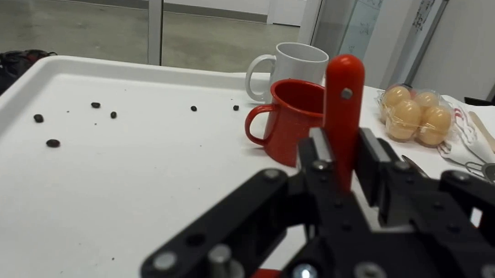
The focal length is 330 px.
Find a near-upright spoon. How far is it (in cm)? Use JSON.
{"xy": [342, 114], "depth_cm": 16.0}
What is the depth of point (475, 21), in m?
1.077
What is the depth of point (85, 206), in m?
0.295
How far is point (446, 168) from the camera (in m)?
0.462
